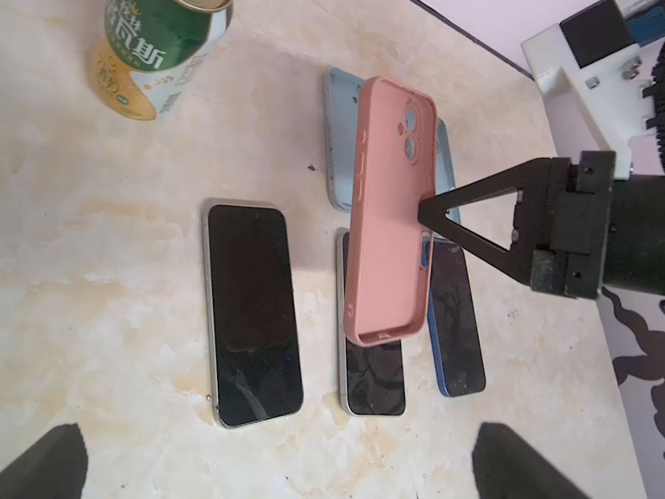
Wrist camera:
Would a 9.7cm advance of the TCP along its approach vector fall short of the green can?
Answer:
yes
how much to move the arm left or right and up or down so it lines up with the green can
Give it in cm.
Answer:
Go 5.3cm left and 8.5cm up.
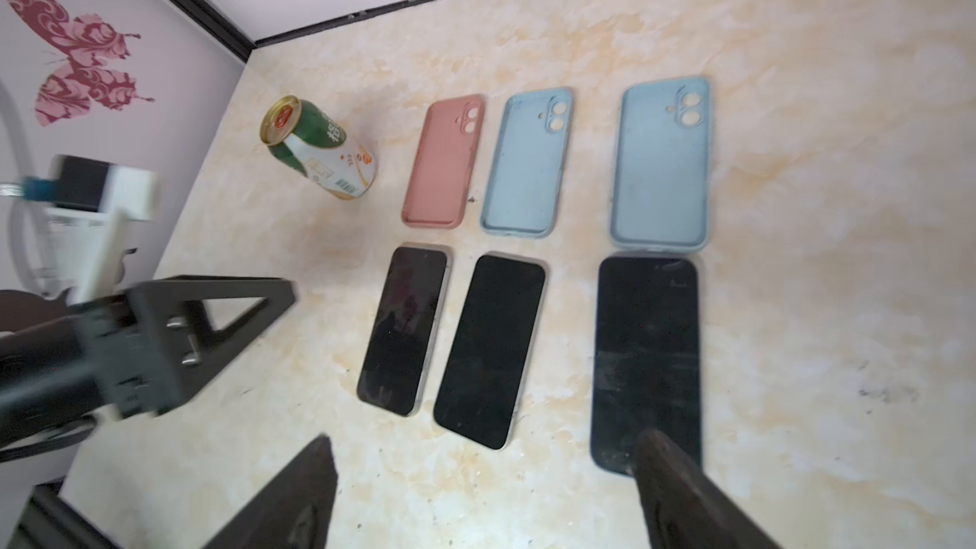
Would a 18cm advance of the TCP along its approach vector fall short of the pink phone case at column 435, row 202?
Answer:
yes
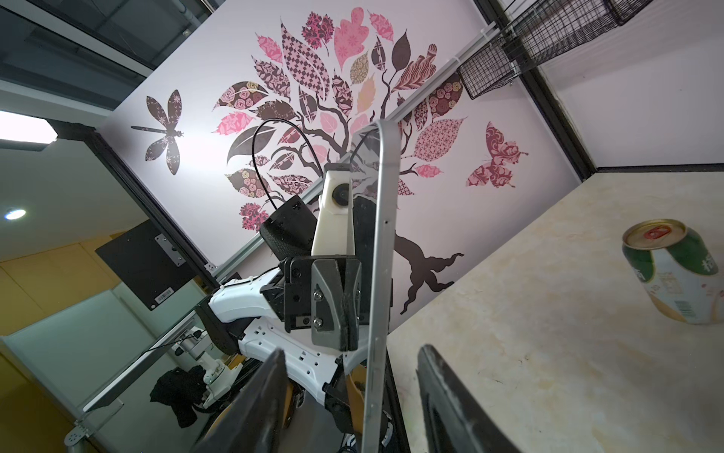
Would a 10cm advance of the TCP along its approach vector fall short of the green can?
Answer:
yes
